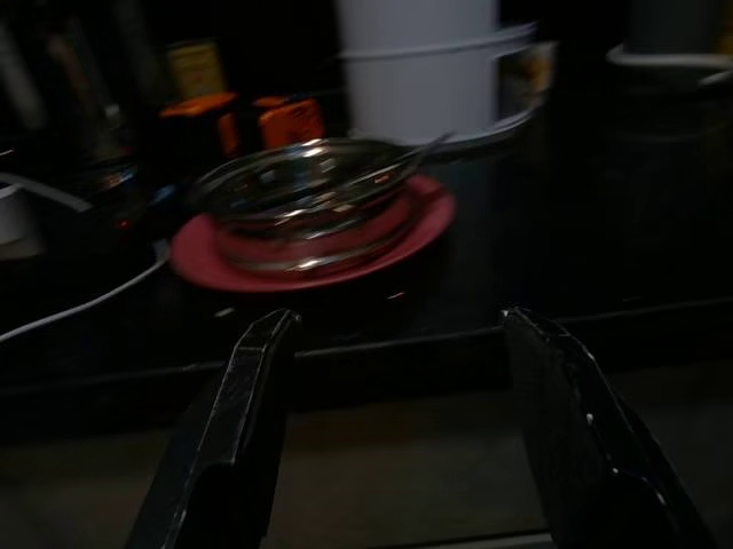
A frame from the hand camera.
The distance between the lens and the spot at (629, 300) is 25 cm.
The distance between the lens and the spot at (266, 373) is 8 cm.
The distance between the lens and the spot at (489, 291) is 27 cm.
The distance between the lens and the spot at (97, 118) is 48 cm.
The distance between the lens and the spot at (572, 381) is 8 cm.
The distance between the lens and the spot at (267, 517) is 8 cm.
